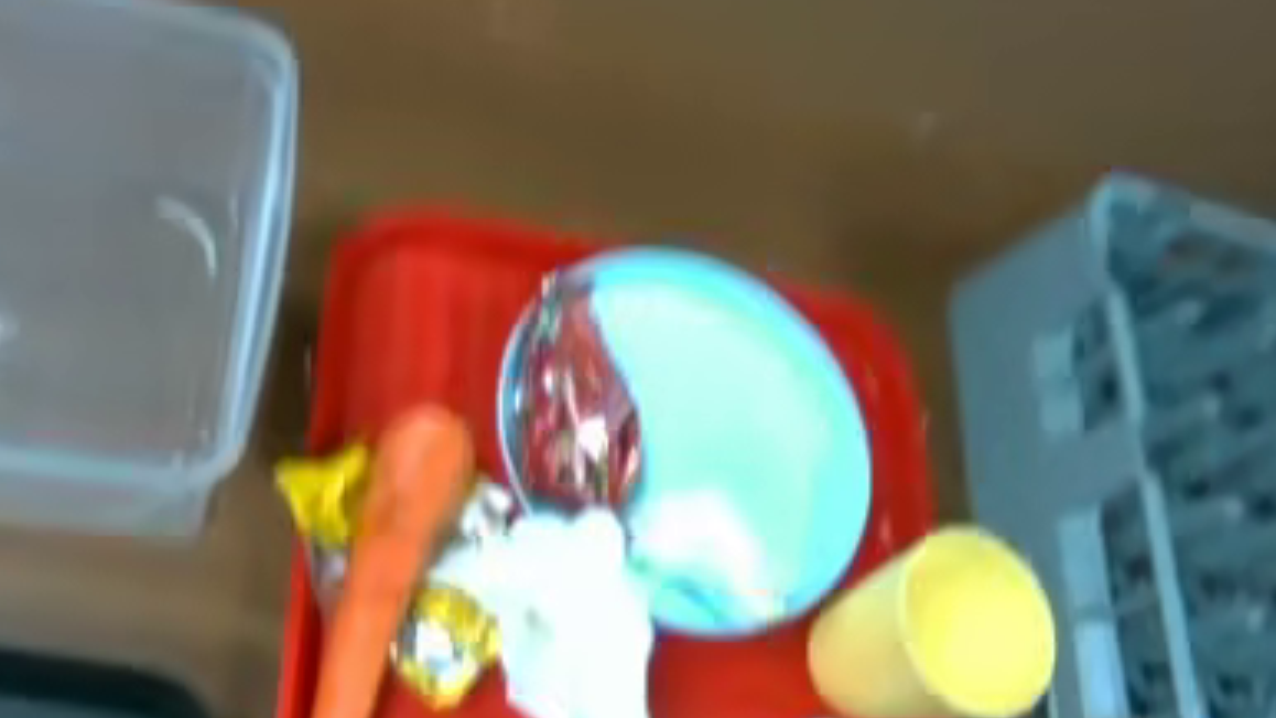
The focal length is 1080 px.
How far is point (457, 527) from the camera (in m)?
0.439
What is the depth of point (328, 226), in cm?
48.4
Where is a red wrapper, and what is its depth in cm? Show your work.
Position in the image: (580, 428)
Edges: (523, 393), (626, 393)
Span in the image = 626 - 523 = 103 px
Real span ~ 4.5 cm
Distance from the camera = focal length * real span / span in the image = 1080 * 4.5 / 103 = 47.2 cm
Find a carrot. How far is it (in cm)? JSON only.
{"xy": [418, 478], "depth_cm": 41.5}
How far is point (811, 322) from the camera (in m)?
0.545
